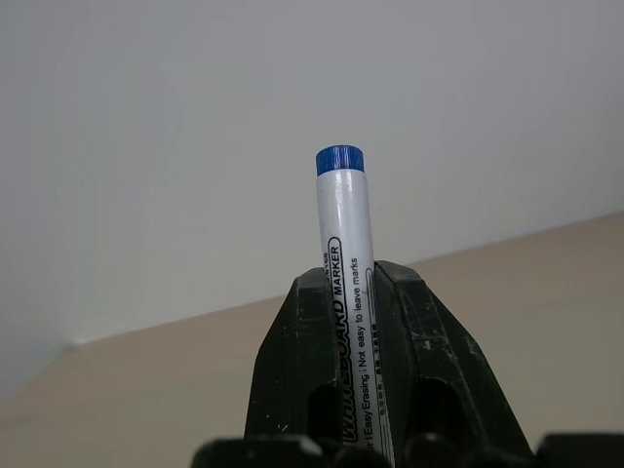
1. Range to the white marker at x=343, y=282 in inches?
3.6 in
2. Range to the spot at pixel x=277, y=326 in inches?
2.9 in
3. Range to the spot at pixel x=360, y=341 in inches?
3.5 in
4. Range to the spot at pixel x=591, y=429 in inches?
10.2 in
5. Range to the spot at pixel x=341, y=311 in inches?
3.6 in
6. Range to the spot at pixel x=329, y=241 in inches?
3.8 in
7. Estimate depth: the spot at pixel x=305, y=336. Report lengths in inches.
2.6 in
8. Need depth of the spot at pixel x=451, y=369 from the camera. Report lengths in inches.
2.4 in
